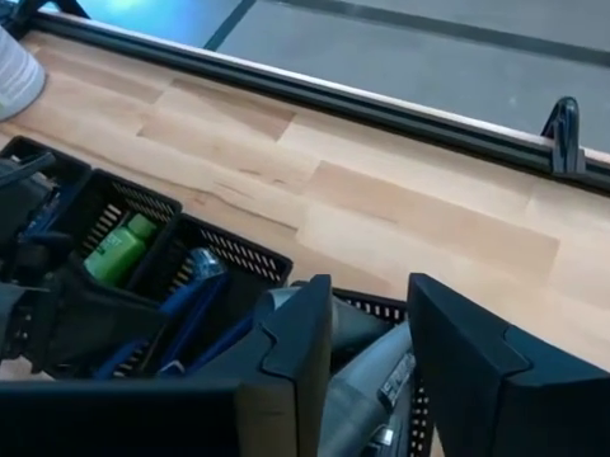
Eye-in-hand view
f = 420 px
The distance from the fingertips to the green tube near <122, 248> is thirteen inches.
Out of the grey bottle near <360, 373> and the black rail near <353, 108>, the TCP is closer to the grey bottle.
